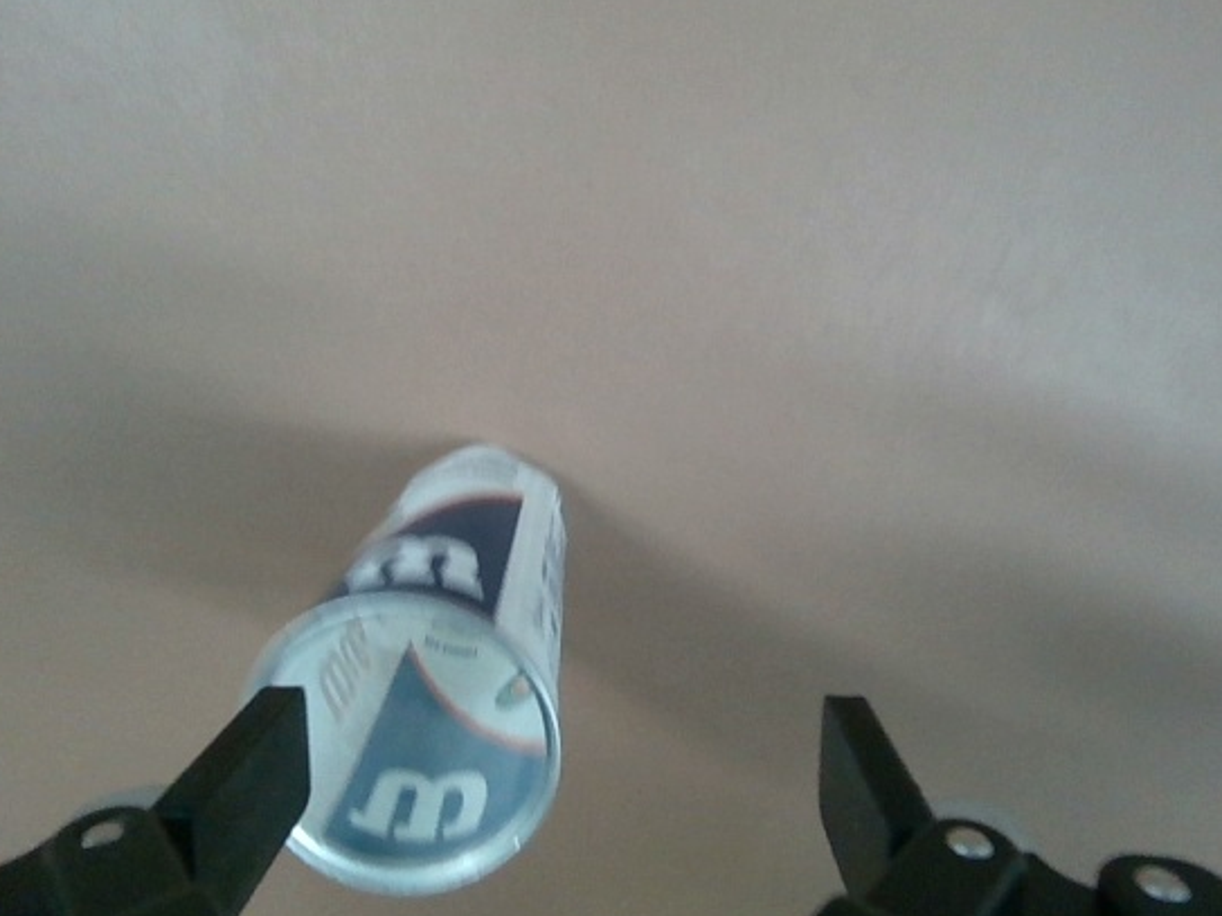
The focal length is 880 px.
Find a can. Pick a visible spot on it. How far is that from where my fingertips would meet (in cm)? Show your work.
Where the fingertips would meet: at (566, 744), depth ~ 16.4 cm
Can: at (471, 629), depth ~ 22.6 cm
Ahead = object depth - fingertip depth = 22.6 - 16.4 = 6.2 cm
Right of the fingertips ~ -2.9 cm
Down from the fingertips ~ -0.7 cm
Straight-line distance = sqrt(ahead**2 + right**2 + down**2) = sqrt(6.2**2 + (-2.9)**2 + (-0.7)**2) = 6.9 cm
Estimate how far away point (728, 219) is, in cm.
39.2
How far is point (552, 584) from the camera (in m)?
0.294
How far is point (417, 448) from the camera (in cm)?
40.4
